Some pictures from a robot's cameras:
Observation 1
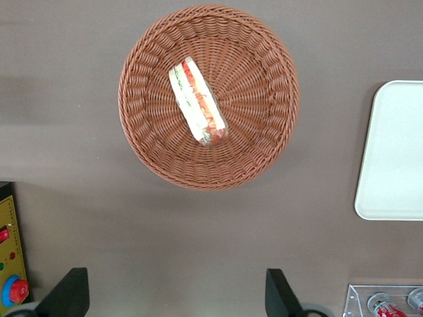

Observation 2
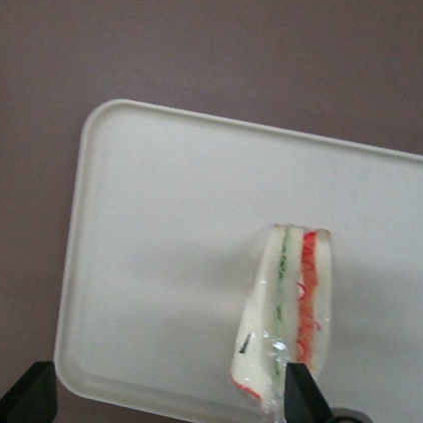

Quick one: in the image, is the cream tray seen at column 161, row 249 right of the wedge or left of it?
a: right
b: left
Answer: b
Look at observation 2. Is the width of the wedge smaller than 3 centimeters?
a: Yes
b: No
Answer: b
